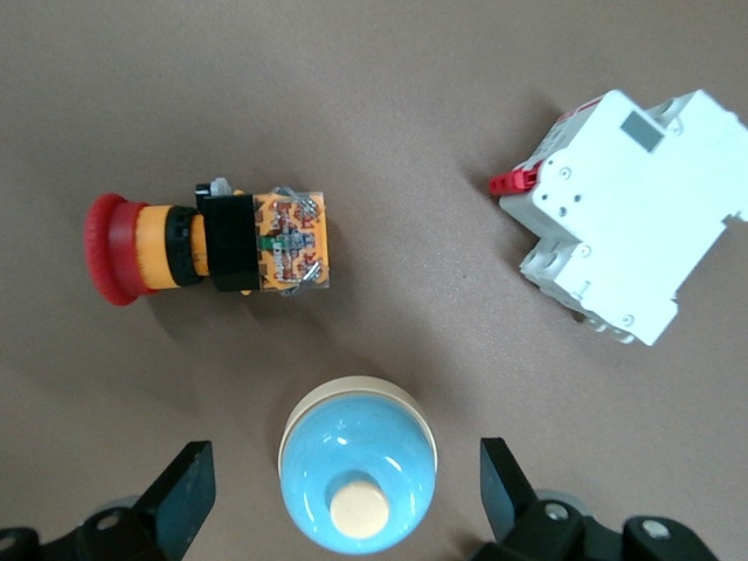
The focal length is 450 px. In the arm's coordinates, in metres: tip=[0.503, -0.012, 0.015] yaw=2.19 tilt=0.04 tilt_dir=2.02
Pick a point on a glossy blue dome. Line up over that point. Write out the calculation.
Glossy blue dome: pixel (354, 437)
Where the gripper would land: (346, 446)
Offset right in the image ~ 0.003 m
Offset up in the image ~ 0.006 m
Image right, in the arm's axes = (cos(yaw), sin(yaw)) = (cos(2.19), sin(2.19)) = (-0.580, 0.814)
Image up, in the arm's axes = (-sin(yaw), cos(yaw)) = (-0.814, -0.580)
Move = offset right * image right + offset up * image up = 0.003 * (-0.580, 0.814) + 0.006 * (-0.814, -0.580) = (-0.007, -0.001) m
Target = tip + move = (0.503, -0.012) + (-0.007, -0.001) = (0.496, -0.013) m
Distance to move = sqrt((-0.007)**2 + (-0.001)**2) = 0.007 m
Lined up already (within 0.02 m)? 0.007 < 0.02, so yes
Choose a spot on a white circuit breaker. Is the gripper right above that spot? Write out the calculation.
White circuit breaker: pixel (629, 189)
Where the gripper would land: (346, 446)
Offset right in the image ~ 0.094 m
Offset up in the image ~ 0.090 m
Image right, in the arm's axes = (cos(yaw), sin(yaw)) = (cos(2.19), sin(2.19)) = (-0.580, 0.814)
Image up, in the arm's axes = (-sin(yaw), cos(yaw)) = (-0.814, -0.580)
Move = offset right * image right + offset up * image up = 0.094 * (-0.580, 0.814) + 0.090 * (-0.814, -0.580) = (-0.128, 0.024) m
Target = tip + move = (0.503, -0.012) + (-0.128, 0.024) = (0.375, 0.012) m
Distance to move = sqrt((-0.128)**2 + 0.024**2) = 0.130 m
Lined up (within 0.02 m)? 0.130 >= 0.02, so no
